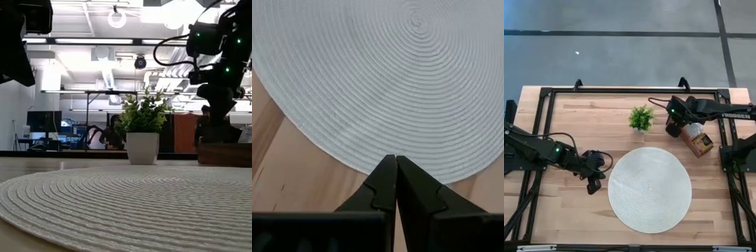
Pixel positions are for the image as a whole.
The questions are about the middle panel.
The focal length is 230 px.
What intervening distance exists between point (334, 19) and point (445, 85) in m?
0.143

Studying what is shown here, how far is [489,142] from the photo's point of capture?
0.278m

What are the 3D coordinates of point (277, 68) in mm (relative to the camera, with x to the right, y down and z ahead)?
(-89, -51, 201)

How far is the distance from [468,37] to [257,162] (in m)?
0.289

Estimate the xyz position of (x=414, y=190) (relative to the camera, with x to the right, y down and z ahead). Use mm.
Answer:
(12, 21, 72)

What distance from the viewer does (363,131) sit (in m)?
0.219

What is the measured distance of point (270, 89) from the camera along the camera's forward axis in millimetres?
195

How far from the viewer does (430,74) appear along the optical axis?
26.3 cm

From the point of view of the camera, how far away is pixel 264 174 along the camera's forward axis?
0.595 feet

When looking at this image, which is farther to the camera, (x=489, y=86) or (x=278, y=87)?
(x=489, y=86)

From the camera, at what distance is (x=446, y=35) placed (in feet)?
0.940

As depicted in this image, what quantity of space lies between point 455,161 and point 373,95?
118mm

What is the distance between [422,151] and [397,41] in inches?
4.94

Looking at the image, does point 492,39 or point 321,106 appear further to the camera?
point 492,39

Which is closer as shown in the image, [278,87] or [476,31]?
[278,87]

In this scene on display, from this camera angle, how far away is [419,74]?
0.258m

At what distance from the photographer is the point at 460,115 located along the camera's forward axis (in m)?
0.268
